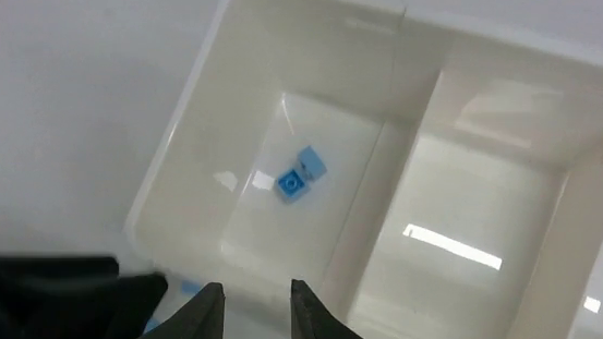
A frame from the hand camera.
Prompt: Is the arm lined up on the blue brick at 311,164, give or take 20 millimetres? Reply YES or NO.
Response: NO

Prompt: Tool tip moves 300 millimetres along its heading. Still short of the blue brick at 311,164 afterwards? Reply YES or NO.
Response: NO

